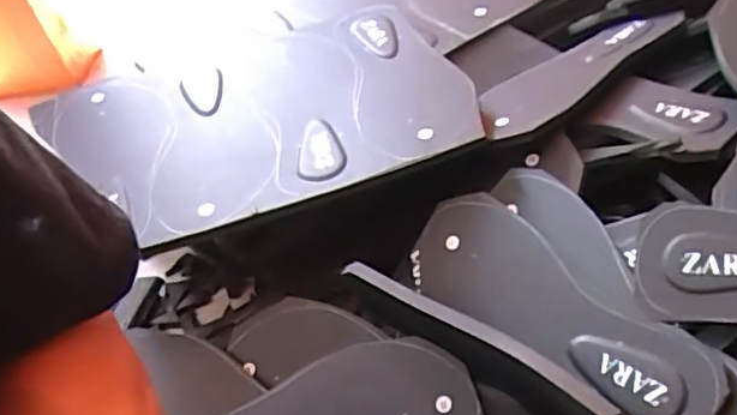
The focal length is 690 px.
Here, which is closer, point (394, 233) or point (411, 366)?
point (411, 366)

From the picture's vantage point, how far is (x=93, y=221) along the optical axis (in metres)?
0.332

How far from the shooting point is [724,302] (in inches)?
15.54

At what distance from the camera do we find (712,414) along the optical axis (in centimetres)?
37.4

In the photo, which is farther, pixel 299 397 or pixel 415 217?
pixel 415 217

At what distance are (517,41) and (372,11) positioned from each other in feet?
0.482

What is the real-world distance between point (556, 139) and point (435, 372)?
0.208m

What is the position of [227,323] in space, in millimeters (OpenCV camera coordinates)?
(-123, 103, 630)

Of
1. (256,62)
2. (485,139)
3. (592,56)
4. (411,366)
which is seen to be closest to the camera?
(411,366)

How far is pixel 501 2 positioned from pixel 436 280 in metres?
0.348

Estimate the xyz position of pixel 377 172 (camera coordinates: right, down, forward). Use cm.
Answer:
(0.8, -2.6, 51.8)

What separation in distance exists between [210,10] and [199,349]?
0.597m

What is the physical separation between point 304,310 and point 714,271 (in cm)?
29.9

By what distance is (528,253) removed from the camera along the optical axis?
49.1cm

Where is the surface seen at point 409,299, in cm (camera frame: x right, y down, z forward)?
(2.8, 6.0, 44.8)

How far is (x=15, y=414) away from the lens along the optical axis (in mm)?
305

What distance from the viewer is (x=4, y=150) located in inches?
11.36

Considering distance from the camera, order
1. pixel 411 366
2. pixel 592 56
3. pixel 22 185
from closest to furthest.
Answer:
1. pixel 22 185
2. pixel 411 366
3. pixel 592 56

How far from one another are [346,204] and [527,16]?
259 mm

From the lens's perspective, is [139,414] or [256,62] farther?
[256,62]

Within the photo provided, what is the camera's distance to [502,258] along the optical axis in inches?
19.92

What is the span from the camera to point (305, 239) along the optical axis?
63.7cm

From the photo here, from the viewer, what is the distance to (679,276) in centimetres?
41.2
